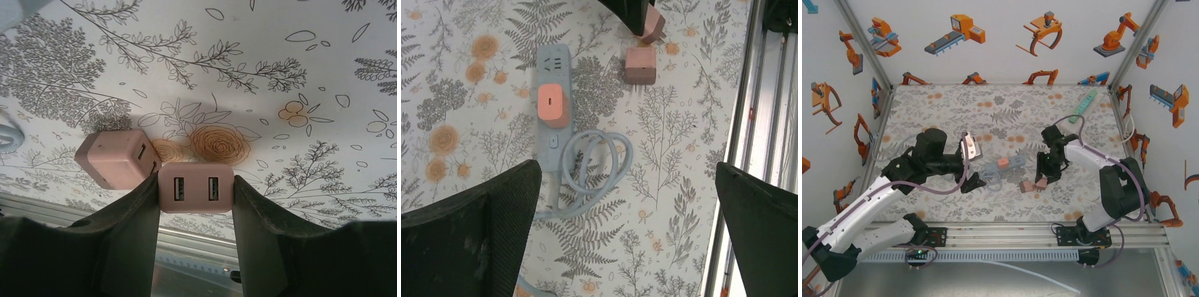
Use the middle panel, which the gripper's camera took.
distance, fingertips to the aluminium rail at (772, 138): 301 mm
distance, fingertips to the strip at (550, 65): 275 mm
